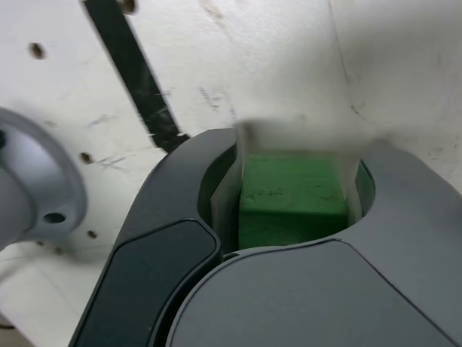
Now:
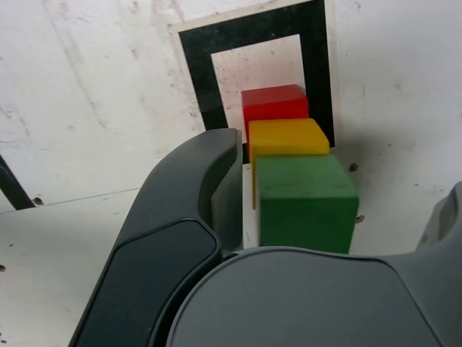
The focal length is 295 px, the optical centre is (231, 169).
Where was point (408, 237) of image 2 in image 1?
out of view
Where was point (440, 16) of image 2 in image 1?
out of view
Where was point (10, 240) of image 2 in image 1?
hidden
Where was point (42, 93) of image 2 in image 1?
[267, 50]
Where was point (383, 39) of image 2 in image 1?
out of view
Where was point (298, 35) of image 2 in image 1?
out of view
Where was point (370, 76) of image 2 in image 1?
out of view
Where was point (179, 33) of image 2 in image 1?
out of view
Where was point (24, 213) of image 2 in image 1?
hidden
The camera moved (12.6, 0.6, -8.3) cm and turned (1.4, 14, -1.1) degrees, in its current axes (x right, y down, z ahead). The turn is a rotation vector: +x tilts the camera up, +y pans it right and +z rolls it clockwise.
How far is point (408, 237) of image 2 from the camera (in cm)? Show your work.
Same point in image 1: out of view, so can't triangulate
Depth: about 27.8 cm
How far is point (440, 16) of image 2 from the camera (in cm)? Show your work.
Same point in image 1: out of view, so can't triangulate
Depth: about 19.1 cm
